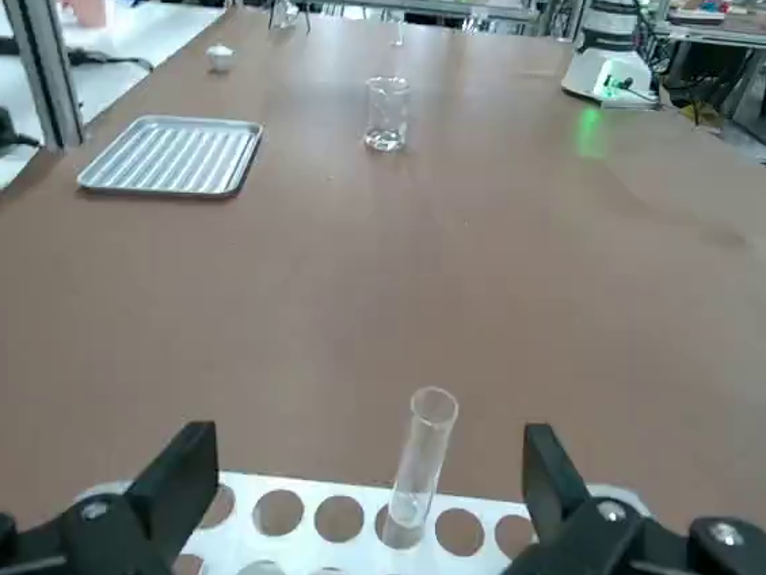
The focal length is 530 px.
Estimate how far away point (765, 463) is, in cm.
41.3
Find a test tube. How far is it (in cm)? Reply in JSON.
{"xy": [420, 464], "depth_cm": 20.9}
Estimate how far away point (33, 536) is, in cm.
9.8
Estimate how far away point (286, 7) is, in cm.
154.1
